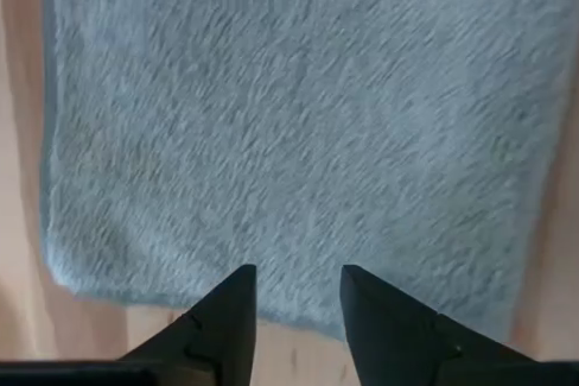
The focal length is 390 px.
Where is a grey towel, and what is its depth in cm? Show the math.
Pixel: (299, 137)
Endpoints: (44, 165), (547, 169)
Size in the image = √((547 - 44)² + (169 - 165)²) = 503 px
Physical size ≈ 17.0 cm
Depth = focal length · physical size / size in the image = 390 · 17.0 / 503 = 13.2 cm
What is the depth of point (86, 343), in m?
0.16
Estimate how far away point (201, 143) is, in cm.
13.1
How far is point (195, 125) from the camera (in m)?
0.13
